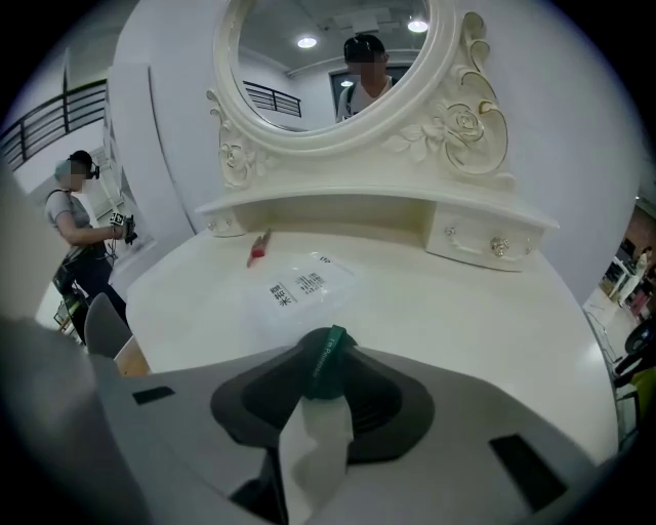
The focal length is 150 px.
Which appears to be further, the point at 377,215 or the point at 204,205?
the point at 204,205

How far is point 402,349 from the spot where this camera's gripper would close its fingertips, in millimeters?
70

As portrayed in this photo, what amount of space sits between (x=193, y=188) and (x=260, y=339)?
88.4 cm

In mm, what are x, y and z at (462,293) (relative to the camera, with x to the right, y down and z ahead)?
(152, 26, 136)

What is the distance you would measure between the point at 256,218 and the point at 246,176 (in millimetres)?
130

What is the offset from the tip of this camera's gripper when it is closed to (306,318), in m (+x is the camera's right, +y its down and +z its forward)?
(-0.010, -0.006, 0.040)

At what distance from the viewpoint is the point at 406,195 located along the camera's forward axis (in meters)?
0.159

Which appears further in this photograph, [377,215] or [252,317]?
[377,215]

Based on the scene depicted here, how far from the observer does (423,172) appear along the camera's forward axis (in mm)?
211

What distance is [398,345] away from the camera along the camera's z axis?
0.113 m

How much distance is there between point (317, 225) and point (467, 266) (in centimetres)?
28.1

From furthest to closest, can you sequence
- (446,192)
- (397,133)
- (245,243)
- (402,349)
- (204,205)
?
(204,205), (245,243), (397,133), (446,192), (402,349)

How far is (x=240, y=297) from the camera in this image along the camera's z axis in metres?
0.181

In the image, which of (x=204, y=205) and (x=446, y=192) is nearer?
(x=446, y=192)

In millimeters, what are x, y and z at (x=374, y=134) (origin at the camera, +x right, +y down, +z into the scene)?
(85, -231, 207)

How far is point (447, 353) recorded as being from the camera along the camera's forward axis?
9.7 cm

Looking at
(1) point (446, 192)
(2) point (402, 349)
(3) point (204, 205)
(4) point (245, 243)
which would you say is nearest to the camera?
(2) point (402, 349)

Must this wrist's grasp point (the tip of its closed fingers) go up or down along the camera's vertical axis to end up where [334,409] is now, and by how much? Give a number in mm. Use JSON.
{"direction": "down", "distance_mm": 53}

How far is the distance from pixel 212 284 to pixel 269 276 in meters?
0.101

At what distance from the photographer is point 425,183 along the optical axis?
0.609 feet

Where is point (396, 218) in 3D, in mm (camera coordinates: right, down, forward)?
(129, -93, 257)

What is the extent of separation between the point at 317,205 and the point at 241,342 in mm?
291

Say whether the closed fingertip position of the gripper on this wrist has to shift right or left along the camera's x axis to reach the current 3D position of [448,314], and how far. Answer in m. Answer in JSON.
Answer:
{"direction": "right", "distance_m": 0.127}

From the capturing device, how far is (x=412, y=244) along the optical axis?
0.220 meters

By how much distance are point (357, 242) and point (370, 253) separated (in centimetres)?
3.9

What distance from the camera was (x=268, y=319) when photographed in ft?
0.495

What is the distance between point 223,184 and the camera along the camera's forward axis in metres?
0.408
